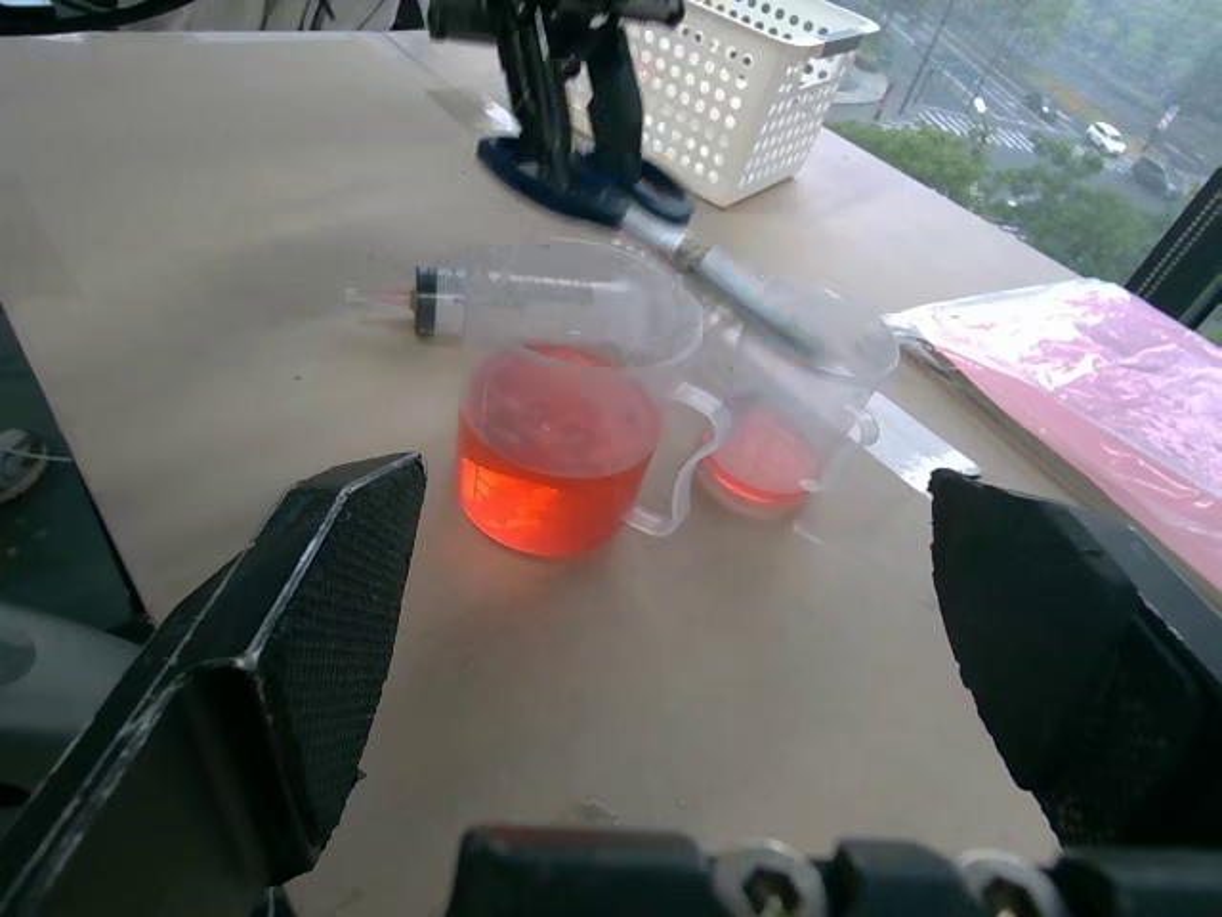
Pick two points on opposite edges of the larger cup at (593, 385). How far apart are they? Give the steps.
Physical size ~ 12.6 cm
Edges: (593, 243), (593, 547)
Size in pixels = 547 - 243 = 304 px
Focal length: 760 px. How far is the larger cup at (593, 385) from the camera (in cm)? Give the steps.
Depth = focal length * physical size / size in pixels = 760 * 12.6 / 304 = 31.5 cm
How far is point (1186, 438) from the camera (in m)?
0.440
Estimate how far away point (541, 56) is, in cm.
31.4
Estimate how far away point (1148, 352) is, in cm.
51.7
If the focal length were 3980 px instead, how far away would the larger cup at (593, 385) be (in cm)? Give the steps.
Depth = focal length * physical size / size in pixels = 3980 * 12.6 / 304 = 165.0 cm
